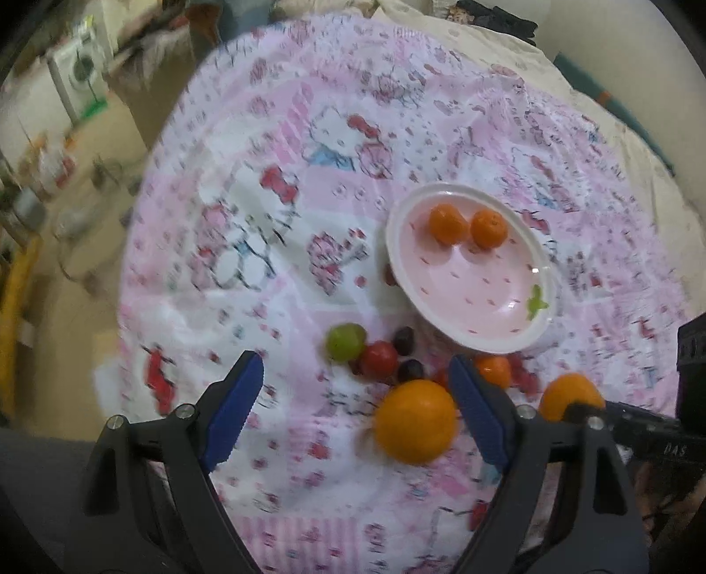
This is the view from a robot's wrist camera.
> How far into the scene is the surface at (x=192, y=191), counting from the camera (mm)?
236 millimetres.
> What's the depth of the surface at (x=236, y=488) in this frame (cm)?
13.8 centimetres.
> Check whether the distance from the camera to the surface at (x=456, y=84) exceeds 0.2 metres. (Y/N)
Y.
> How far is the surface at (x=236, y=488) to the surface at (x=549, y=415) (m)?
0.225 metres.
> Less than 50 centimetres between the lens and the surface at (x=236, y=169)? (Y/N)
Y.
